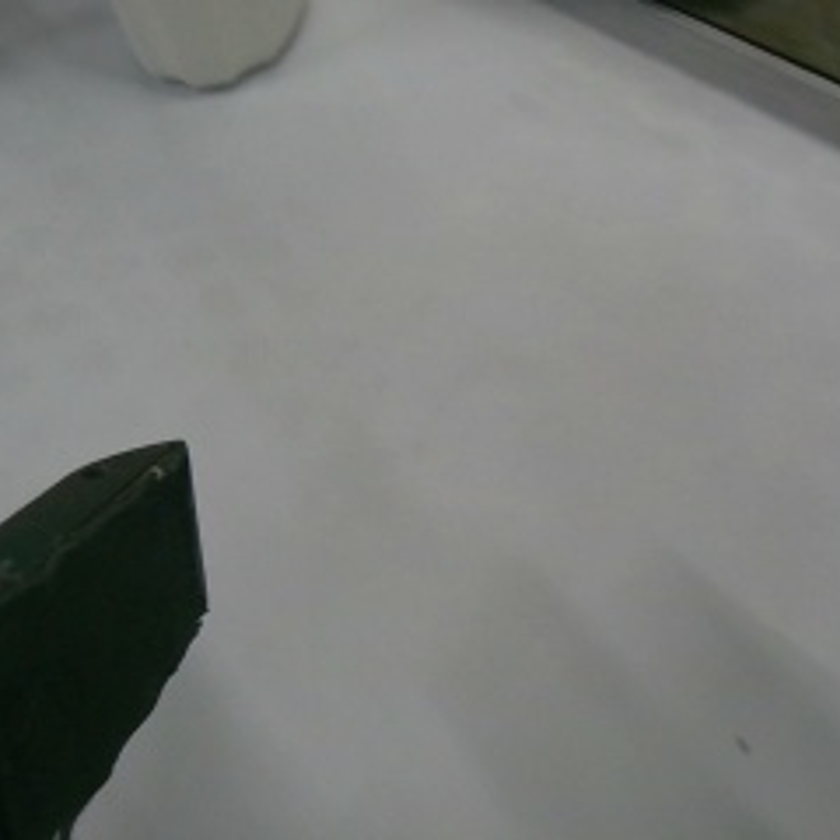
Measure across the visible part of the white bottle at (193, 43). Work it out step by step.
True size ≈ 4.6 cm
Edge pixels: (131, 43), (288, 43)
Size in the image = 288 - 131 = 157 px
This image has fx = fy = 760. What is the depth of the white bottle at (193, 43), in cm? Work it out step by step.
Depth = focal length * true size / size in the image = 760 * 4.6 / 157 = 22.3 cm
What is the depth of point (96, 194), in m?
0.202
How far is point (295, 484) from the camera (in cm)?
15.0
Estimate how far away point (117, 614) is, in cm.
7.0
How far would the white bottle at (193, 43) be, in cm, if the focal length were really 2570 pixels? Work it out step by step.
Depth = focal length * true size / size in the image = 2570 * 4.6 / 157 = 75.3 cm
